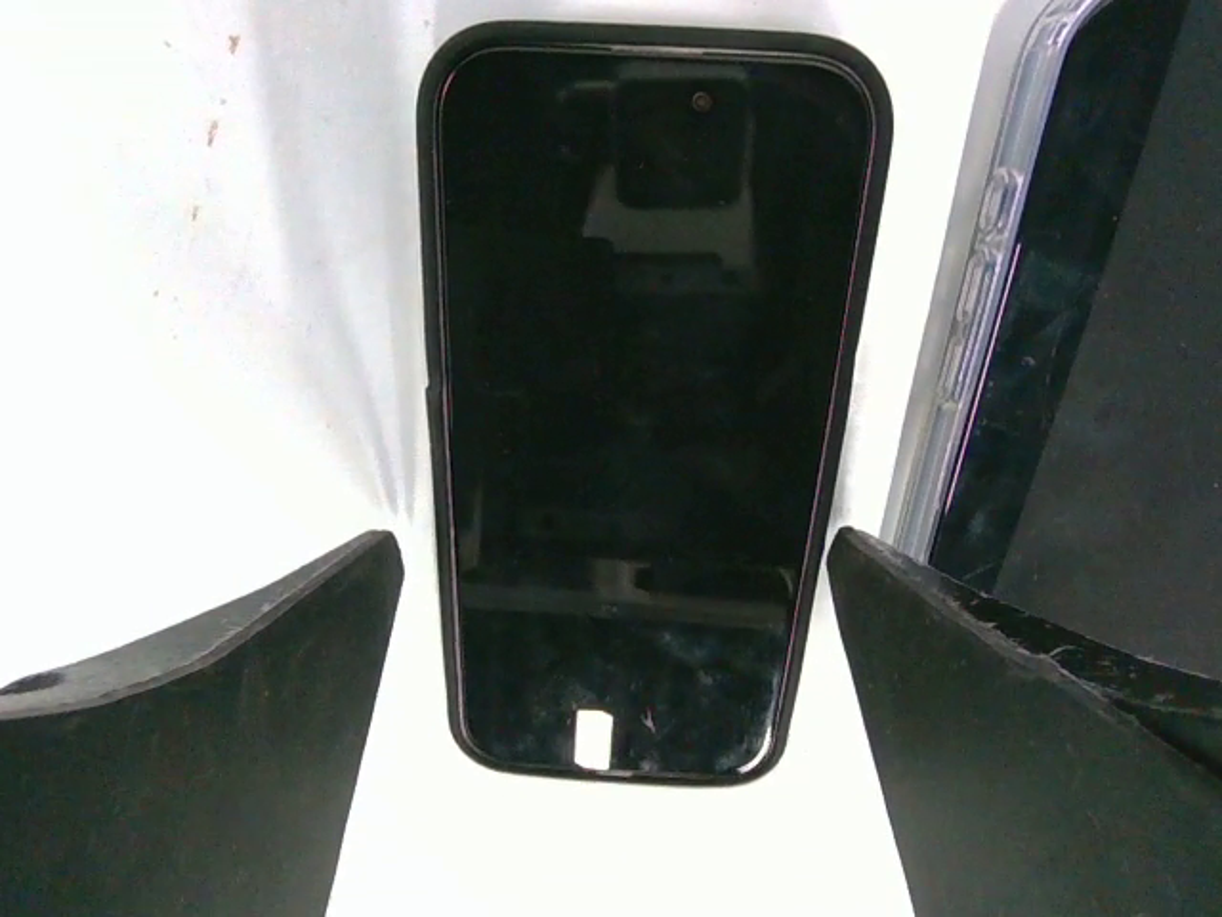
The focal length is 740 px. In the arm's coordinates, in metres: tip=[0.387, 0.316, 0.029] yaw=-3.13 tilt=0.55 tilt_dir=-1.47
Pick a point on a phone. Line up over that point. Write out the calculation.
Phone: pixel (652, 199)
Going straight down, the gripper lands at: (604, 525)
Offset right in the image ≈ 0.010 m
Offset up in the image ≈ 0.064 m
Image right, in the arm's axes = (cos(yaw), sin(yaw)) = (cos(-3.13), sin(-3.13)) = (-1.000, -0.012)
Image up, in the arm's axes = (-sin(yaw), cos(yaw)) = (0.012, -1.000)
Move = offset right × image right + offset up × image up = 0.010 × (-1.000, -0.012) + 0.064 × (0.012, -1.000) = (-0.009, -0.064) m
Target = tip + move = (0.387, 0.316) + (-0.009, -0.064) = (0.378, 0.252) m
Distance to move = √((-0.009)² + (-0.064)²) = 0.065 m
Lined up before the move (within 0.02 m)? 0.065 ≥ 0.02, so no
